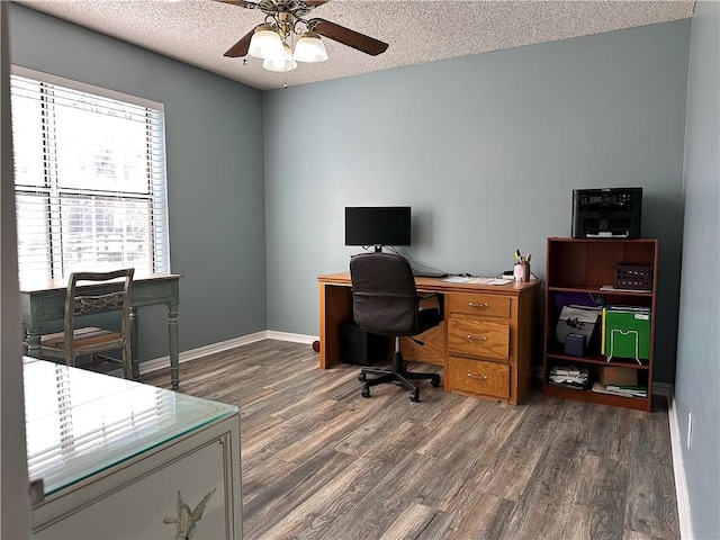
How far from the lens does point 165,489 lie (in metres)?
0.93

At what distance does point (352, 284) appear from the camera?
133 inches

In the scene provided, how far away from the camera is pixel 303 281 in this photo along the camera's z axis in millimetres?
4883

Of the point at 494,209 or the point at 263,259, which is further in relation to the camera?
the point at 263,259

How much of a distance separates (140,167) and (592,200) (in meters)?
3.25

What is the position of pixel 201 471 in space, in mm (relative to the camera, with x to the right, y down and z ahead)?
(-313, 400, 1002)

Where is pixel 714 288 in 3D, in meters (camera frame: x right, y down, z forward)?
(1.00, 0.05, 1.42)

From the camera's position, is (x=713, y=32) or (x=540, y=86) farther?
(x=540, y=86)

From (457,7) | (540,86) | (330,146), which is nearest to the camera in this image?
(457,7)

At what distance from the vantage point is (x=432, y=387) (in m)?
3.59

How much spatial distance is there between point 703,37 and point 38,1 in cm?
359

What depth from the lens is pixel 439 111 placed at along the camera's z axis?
4078 mm

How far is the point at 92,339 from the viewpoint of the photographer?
303 cm

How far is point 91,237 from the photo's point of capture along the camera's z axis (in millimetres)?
3574

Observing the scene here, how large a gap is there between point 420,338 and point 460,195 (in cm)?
123

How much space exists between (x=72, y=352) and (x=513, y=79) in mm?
3470

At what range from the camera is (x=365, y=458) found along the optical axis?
2.52 m

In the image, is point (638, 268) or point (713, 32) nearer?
point (713, 32)

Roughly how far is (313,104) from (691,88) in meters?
2.97

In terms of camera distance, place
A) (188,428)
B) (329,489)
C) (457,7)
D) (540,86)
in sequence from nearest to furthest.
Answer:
1. (188,428)
2. (329,489)
3. (457,7)
4. (540,86)

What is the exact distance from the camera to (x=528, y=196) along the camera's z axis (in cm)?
376

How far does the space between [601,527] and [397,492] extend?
804 millimetres

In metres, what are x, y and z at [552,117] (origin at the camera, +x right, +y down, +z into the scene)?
(1.39, -1.10, 3.65)
